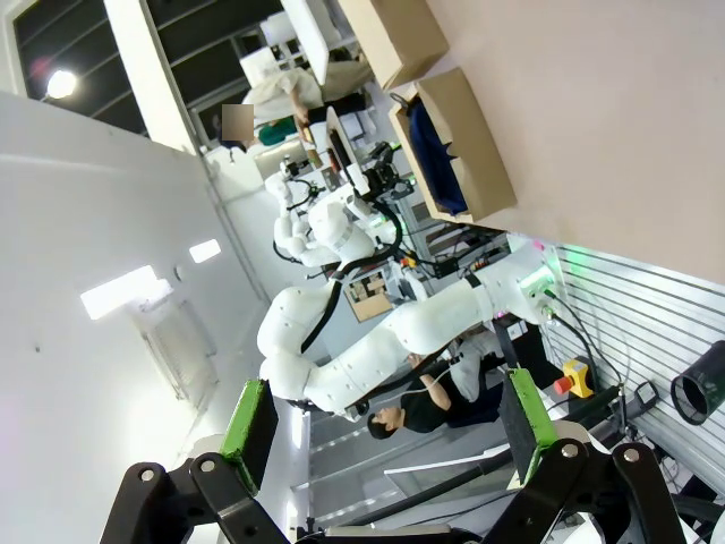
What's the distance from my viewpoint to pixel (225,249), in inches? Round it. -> That's 211 inches.
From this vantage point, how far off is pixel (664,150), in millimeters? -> Around 286 millimeters.
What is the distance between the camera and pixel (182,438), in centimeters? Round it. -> I'd estimate 253 centimeters.
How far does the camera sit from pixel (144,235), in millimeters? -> Around 3330 millimeters.
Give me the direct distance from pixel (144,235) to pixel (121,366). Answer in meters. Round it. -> approx 1.48 meters
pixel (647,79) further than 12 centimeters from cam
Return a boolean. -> true
